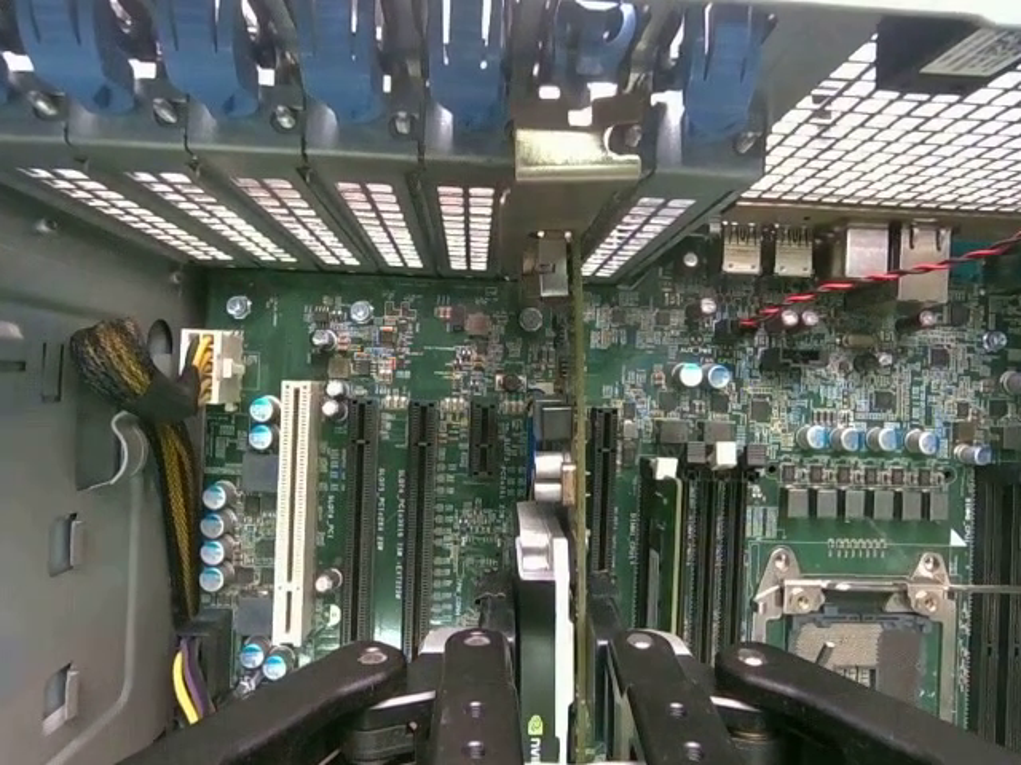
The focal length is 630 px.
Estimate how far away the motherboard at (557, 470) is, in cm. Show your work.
Actual size ≈ 27.7 cm
Endpoints: (205, 451), (981, 493)
Size in pixels = √((981 − 205)² + (493 − 451)²) = 777 px
Depth = focal length × actual size ÷ size in pixels = 630 × 27.7 ÷ 777 = 22.5 cm
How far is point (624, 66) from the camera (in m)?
0.108
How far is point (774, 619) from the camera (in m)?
0.221
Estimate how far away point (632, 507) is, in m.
0.220
